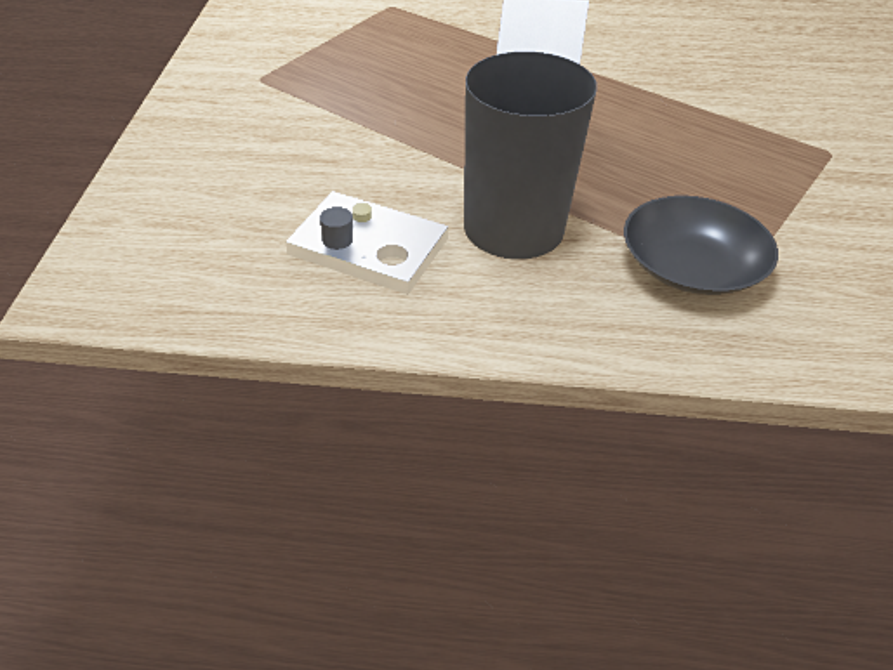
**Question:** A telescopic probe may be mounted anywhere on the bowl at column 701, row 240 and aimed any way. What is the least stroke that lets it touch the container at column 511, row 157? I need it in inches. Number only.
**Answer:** 2.0

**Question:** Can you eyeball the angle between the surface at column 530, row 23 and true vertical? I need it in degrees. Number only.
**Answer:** 38

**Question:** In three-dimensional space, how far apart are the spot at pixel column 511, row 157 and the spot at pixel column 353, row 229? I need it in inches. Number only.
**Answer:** 6.7

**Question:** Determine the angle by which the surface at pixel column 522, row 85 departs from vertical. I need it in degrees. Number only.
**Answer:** 2

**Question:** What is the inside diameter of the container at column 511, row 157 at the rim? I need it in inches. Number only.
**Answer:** 4.2

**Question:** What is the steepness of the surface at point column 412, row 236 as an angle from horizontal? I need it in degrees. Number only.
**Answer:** 0

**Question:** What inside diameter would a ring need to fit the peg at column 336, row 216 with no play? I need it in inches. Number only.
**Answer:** 1.2

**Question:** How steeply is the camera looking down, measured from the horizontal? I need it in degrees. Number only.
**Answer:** 46

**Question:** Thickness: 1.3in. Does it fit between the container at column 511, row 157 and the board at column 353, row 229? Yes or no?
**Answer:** No

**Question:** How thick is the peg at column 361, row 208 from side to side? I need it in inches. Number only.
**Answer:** 0.8

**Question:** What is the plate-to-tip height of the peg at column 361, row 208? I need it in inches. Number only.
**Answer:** 0.4

